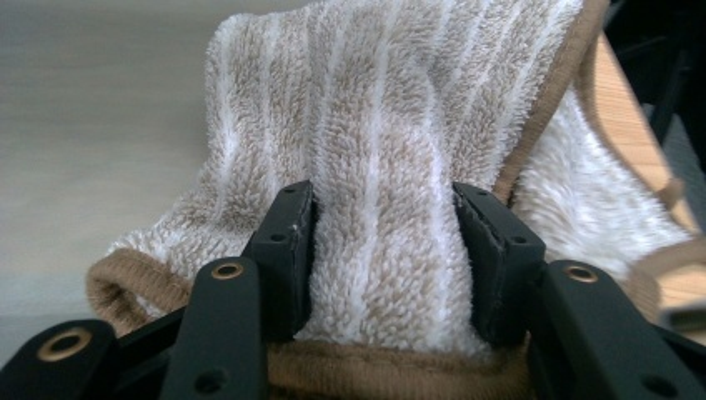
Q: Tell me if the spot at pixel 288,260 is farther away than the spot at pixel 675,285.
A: No
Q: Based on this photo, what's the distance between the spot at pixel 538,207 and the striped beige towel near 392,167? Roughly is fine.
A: Approx. 51 millimetres
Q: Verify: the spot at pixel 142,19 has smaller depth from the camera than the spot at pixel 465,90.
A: No
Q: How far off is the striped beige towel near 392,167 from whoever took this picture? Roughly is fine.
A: Approx. 90 millimetres
